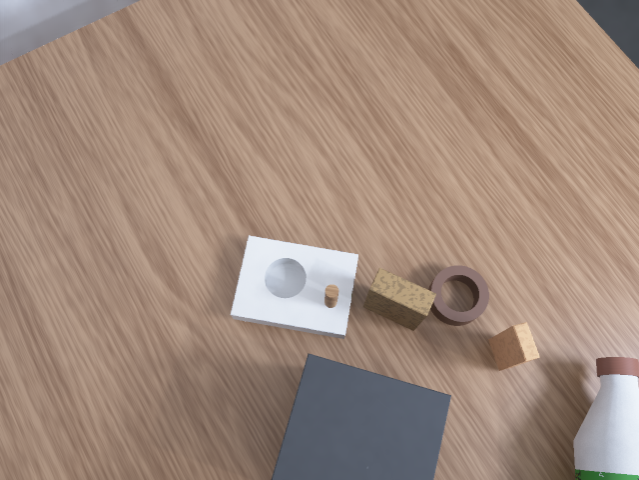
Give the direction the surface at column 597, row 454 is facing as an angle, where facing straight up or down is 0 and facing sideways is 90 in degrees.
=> 57
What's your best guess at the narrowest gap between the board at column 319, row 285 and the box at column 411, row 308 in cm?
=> 1.1
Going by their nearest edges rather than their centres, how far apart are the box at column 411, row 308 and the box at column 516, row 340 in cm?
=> 6.0
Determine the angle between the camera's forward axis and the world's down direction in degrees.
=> 19
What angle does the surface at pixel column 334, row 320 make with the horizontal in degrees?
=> 0
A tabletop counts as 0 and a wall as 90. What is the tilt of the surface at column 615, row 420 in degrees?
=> 44
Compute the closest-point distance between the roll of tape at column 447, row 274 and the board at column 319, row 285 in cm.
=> 6.5
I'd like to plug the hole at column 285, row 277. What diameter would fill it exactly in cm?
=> 3.5
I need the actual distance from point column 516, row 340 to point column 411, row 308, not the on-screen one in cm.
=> 8.1
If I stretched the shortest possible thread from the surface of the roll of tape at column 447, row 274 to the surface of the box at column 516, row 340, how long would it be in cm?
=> 2.0
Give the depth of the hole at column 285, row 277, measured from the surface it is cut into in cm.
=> 1.7
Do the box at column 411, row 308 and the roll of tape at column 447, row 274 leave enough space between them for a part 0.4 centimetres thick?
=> Yes
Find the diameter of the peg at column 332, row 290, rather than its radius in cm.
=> 1.1
